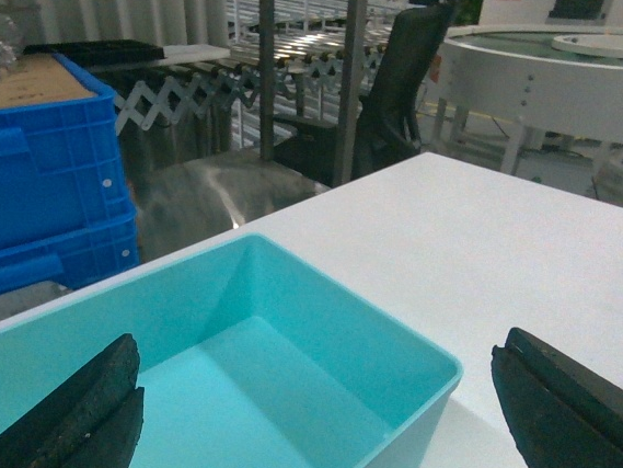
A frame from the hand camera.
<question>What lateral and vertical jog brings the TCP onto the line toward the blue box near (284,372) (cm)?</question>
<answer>Move 0.7 cm left and 24.6 cm down.</answer>
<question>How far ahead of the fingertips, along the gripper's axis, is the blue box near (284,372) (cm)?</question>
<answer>Approx. 21.8 cm.</answer>
